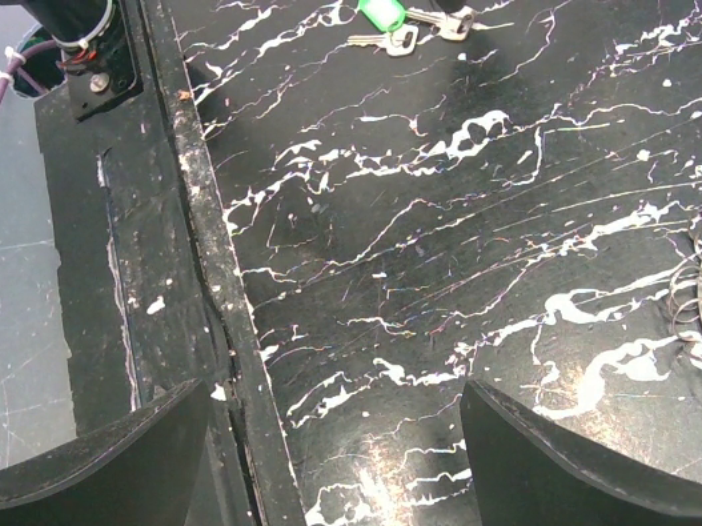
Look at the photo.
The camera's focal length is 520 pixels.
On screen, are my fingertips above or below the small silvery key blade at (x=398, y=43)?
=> below
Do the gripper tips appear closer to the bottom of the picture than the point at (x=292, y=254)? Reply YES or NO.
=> YES
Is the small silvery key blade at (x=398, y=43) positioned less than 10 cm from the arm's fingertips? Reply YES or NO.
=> NO
